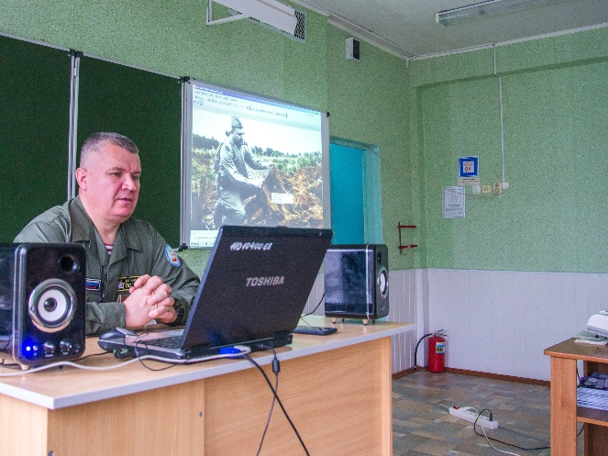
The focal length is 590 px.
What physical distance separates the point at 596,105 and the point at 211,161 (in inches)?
129

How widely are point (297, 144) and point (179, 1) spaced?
122 centimetres

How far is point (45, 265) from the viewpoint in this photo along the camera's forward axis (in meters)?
1.25

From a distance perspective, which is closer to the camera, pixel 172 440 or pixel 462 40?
pixel 172 440

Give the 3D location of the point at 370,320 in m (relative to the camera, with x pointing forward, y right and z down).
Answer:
(2.26, 0.26, 0.35)

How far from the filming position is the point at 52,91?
9.12 ft

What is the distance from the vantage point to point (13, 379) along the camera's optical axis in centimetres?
120

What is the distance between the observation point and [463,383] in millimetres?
5006

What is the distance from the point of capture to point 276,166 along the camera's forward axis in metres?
3.95

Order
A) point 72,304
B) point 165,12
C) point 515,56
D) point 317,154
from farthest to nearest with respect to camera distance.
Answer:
point 515,56, point 317,154, point 165,12, point 72,304

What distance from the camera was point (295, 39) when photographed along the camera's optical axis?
12.4 feet

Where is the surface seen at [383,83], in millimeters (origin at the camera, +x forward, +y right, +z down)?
(5289, 717, -1301)

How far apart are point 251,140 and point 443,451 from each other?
2193mm

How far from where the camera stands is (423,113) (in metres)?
5.75

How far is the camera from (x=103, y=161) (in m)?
2.28

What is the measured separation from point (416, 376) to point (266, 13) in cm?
346

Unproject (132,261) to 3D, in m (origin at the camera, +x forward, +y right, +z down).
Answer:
(2.28, -0.65, 0.13)

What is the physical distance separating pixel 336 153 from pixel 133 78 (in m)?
2.06

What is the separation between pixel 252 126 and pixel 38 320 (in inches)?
106

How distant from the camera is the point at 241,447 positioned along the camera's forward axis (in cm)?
154

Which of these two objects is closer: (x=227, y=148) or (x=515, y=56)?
(x=227, y=148)

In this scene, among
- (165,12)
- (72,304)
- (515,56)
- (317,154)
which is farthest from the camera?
(515,56)

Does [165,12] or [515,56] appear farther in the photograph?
[515,56]
